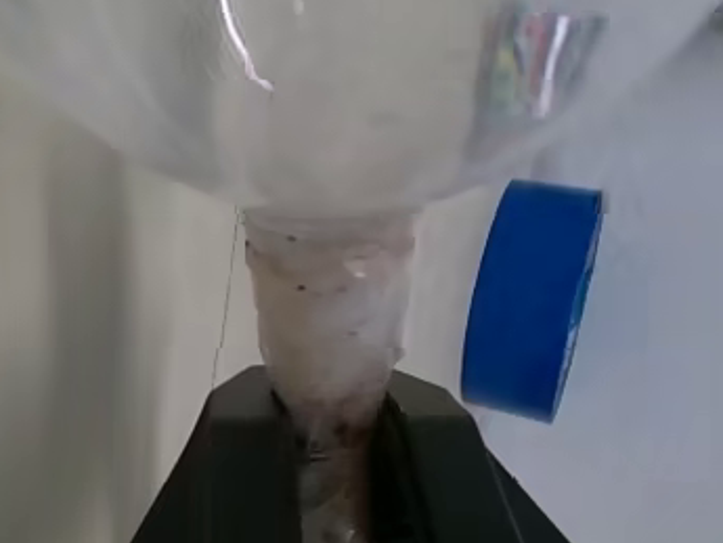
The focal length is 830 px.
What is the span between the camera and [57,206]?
84 millimetres

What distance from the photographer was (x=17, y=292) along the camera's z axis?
8.4 centimetres

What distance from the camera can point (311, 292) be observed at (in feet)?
0.243

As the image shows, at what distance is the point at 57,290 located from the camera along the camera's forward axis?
87 mm

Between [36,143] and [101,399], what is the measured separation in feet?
0.115

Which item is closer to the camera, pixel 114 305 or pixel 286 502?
pixel 286 502

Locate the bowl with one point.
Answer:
(311,1)

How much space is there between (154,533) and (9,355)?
3.1cm

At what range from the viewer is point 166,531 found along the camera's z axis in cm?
6.4

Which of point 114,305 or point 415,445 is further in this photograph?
point 114,305

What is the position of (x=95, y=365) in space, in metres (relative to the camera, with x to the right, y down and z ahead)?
(-0.033, 0.012, 0.097)

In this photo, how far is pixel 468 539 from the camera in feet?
0.218

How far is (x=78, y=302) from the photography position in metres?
0.092

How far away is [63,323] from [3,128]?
0.024 metres

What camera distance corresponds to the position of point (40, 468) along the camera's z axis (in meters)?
0.091

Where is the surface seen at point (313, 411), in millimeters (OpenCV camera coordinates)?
(-5, 14, 81)

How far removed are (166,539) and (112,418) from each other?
0.043 meters
